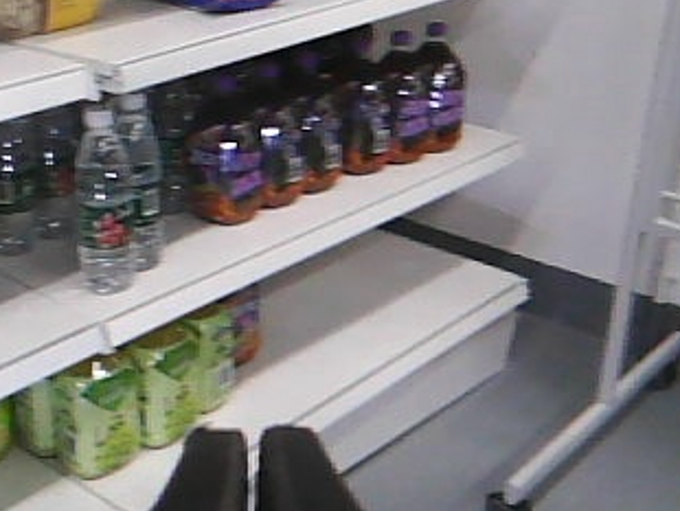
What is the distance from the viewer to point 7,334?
117.0 centimetres

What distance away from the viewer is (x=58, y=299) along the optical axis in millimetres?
1247

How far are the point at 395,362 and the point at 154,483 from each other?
0.46m

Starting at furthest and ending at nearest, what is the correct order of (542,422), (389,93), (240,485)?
(542,422) → (389,93) → (240,485)

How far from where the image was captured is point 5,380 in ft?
3.66

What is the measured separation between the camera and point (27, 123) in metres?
1.31

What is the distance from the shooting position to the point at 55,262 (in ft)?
4.36

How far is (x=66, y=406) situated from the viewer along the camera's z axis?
4.249 ft

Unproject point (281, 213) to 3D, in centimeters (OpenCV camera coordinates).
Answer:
(-8.1, -5.8, 150.0)

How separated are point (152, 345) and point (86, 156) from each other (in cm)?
27.1

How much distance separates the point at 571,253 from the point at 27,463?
1140 mm

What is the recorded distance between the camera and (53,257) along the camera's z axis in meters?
1.34

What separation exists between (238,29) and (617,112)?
936 mm

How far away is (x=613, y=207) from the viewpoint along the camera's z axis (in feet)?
6.57

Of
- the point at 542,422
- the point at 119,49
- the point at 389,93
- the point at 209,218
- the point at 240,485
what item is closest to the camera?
the point at 240,485

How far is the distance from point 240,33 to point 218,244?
30.5 centimetres

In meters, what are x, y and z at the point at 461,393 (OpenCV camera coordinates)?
(0.203, 0.234, 1.860)

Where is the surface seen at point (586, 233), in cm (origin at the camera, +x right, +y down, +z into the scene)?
(45.4, -4.1, 205.6)

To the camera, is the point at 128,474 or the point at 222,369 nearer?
the point at 128,474

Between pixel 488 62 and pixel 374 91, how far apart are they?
52.8cm

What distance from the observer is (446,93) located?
5.598 ft

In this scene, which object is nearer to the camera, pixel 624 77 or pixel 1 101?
pixel 1 101

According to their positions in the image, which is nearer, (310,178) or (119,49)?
(119,49)
